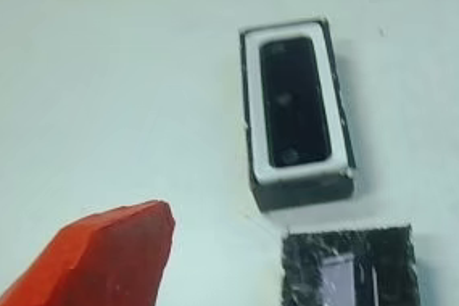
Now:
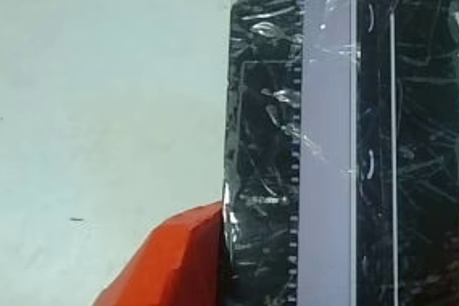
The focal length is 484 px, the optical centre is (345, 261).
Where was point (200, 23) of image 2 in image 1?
[180, 49]
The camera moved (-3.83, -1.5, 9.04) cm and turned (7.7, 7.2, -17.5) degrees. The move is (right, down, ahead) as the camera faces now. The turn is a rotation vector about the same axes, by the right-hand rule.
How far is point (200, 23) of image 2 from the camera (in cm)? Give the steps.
Match in image 1: (180, 49)
Lens distortion: small
With the camera's turn undone = (180, 49) rotated by (-7.7, -7.2, 17.5) degrees = (183, 67)
Disparity in y = 67 - 23 = 44 px
Pixels from centre = 67 - 261 = -194 px
Depth = (focal length * move down - pixels from centre * move ahead) / disparity = (484 * (-1.5) - (-194) * 9.04) / 44 = (-726 - (-1753.76)) / 44 = 1027.76 / 44 = 23.4 cm
